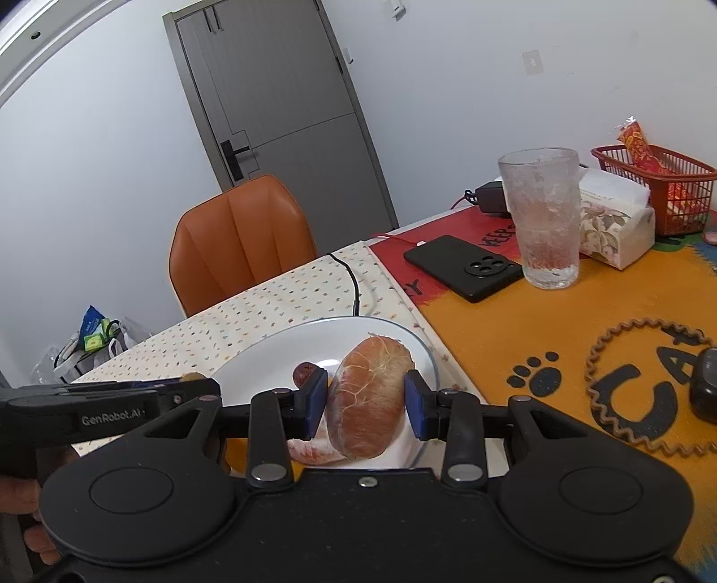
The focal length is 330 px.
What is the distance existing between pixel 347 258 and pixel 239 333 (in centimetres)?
20.5

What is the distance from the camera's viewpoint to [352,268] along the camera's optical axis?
0.486 metres

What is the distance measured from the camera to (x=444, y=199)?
1301 mm

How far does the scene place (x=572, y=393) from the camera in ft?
0.629

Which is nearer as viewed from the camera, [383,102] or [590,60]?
[590,60]

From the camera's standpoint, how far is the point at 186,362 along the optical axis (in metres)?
0.398

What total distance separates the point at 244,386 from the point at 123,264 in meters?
1.961

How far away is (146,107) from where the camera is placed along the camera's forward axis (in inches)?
53.26

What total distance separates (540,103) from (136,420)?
0.837 meters

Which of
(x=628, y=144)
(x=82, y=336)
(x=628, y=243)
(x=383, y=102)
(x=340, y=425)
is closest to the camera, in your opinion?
(x=340, y=425)

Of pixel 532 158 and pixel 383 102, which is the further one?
pixel 383 102

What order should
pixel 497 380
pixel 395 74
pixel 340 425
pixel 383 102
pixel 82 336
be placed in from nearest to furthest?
pixel 340 425 < pixel 497 380 < pixel 395 74 < pixel 383 102 < pixel 82 336

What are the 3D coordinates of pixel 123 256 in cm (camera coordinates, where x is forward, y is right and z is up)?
(162.2, -148.9, 24.1)

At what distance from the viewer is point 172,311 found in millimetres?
1840

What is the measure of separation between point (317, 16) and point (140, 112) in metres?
1.155

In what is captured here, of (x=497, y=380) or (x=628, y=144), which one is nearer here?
(x=497, y=380)

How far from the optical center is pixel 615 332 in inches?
8.41

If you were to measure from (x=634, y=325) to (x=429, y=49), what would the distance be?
103.4 cm

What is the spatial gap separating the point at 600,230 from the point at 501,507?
1.088ft

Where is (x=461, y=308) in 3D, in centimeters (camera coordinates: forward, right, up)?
(32.3, 9.2, -1.2)

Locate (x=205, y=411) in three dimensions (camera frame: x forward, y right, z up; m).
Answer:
(0.079, -0.044, -0.031)

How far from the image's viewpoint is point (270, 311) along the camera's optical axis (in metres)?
0.454

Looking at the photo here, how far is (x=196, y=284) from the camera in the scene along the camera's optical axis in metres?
0.953
